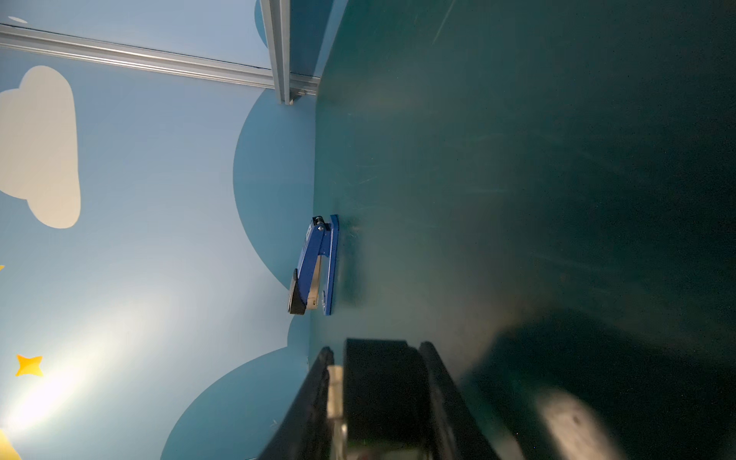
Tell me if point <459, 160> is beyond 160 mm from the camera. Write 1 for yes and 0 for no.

0

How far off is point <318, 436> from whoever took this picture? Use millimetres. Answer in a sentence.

It's 71 mm away.

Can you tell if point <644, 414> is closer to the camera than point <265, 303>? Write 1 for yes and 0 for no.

1

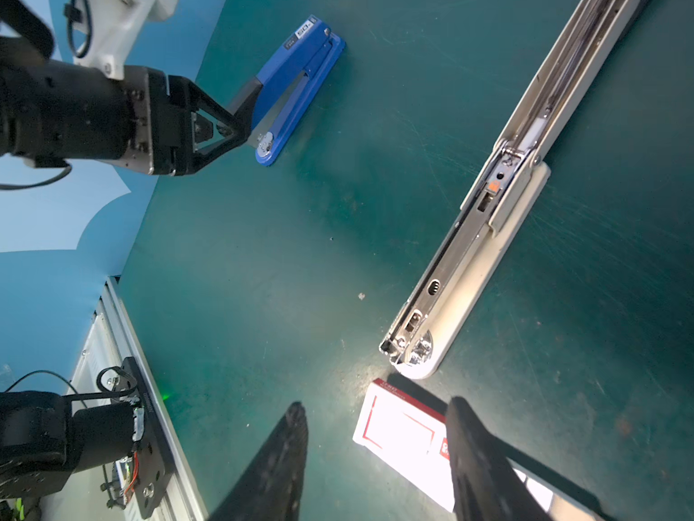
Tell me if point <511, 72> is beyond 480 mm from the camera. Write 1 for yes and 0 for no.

0

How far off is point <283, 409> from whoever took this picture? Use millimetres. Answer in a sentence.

It's 280 mm away.

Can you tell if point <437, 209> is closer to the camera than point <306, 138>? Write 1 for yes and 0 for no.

1

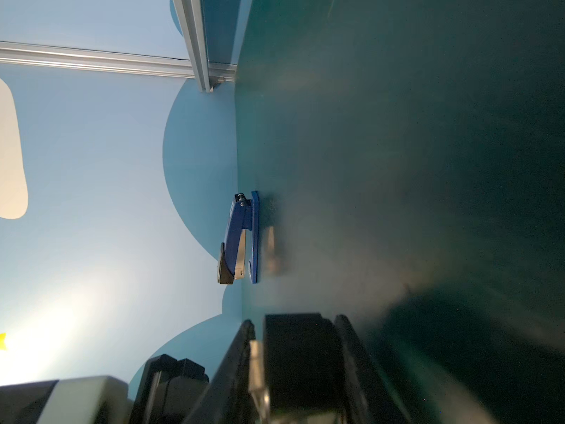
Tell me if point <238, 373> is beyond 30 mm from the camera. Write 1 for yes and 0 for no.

1

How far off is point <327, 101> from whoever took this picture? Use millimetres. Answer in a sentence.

It's 116 mm away.

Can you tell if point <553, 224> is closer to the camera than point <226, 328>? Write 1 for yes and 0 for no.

1

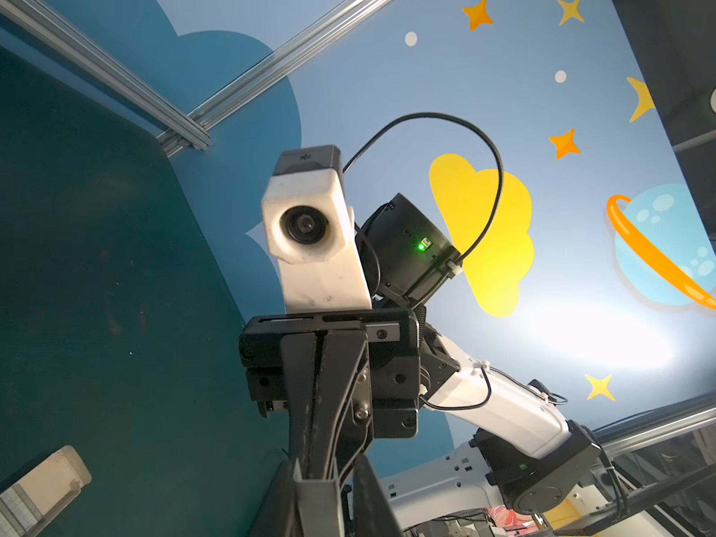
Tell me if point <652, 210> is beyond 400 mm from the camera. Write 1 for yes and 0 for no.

1

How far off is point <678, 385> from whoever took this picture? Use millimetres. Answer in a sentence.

It's 670 mm away.

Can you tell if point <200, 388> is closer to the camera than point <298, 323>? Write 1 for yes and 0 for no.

0

